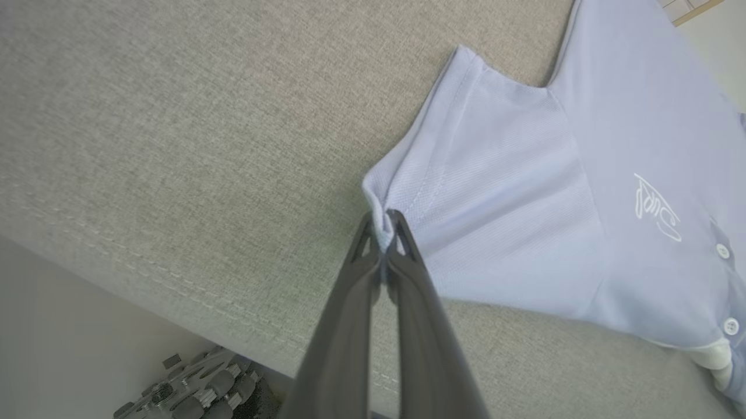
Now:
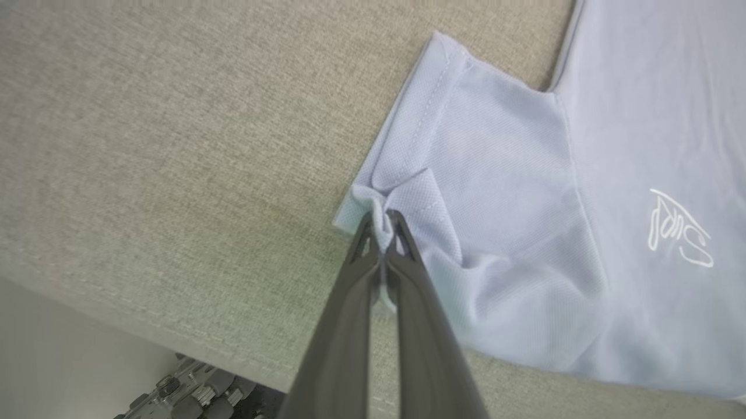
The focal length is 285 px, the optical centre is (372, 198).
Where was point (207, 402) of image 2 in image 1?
[208, 405]
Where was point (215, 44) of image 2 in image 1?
[286, 74]
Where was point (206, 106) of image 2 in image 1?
[276, 122]
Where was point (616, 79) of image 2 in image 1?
[591, 122]
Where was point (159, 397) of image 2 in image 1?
[151, 402]
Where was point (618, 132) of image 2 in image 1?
[591, 164]
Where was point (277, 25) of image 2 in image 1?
[335, 63]
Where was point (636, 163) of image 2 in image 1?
[606, 190]
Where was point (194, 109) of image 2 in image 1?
[267, 123]
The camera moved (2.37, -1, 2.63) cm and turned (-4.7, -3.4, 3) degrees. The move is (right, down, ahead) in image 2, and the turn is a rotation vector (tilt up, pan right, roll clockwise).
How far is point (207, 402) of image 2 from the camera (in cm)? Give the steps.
In image 1: (208, 405)
Lens distortion: too large to triangulate
Depth by eye ~ 24.6 cm
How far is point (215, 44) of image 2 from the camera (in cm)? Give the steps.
In image 1: (286, 74)
Lens distortion: small
With the camera's turn undone = (286, 74) rotated by (4.7, 3.4, -3) degrees = (294, 52)
Shift in x = 294 - 215 = 79 px
Pixels from centre = 294 - 372 = -78 px
Depth = (focal length * move right - pixels from centre * move ahead) / shift = (285 * 2.37 - (-78) * 2.63) / 79 = (675.45 - (-205.14)) / 79 = 880.59 / 79 = 11.1 cm
